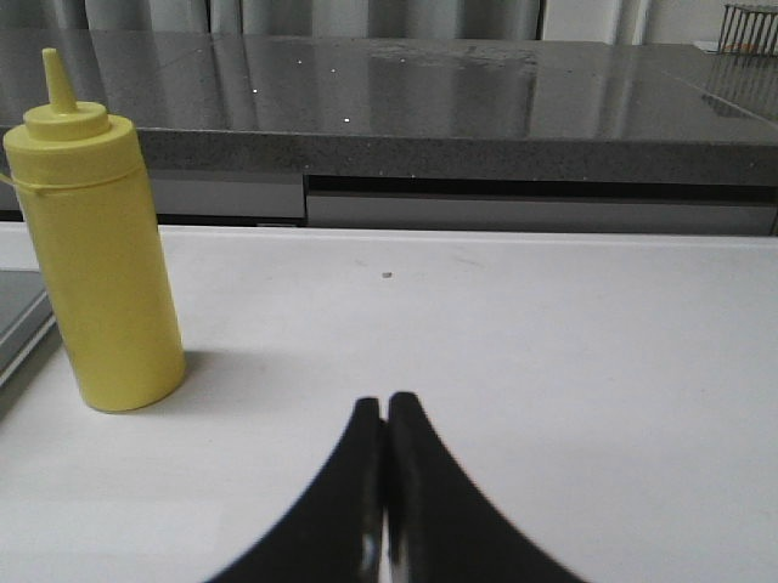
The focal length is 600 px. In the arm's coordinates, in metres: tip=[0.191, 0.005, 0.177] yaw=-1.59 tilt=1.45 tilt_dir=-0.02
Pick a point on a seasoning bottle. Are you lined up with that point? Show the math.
Seasoning bottle: pixel (99, 243)
Where the gripper would land if it went straight down: below the image
Offset right in the image ≈ -0.149 m
Offset up in the image ≈ 0.188 m
Image right, in the arm's axes = (cos(yaw), sin(yaw)) = (cos(-1.59), sin(-1.59)) = (-0.019, -1.000)
Image up, in the arm's axes = (-sin(yaw), cos(yaw)) = (1.000, -0.019)
Move = offset right × image right + offset up × image up = -0.149 × (-0.019, -1.000) + 0.188 × (1.000, -0.019) = (0.191, 0.145) m
New position = tip + move = (0.191, 0.005) + (0.191, 0.145) = (0.382, 0.150) m
Length of the move = √(0.191² + 0.145²) = 0.240 m
Lined up (within 0.02 m)? 0.240 ≥ 0.02, so no
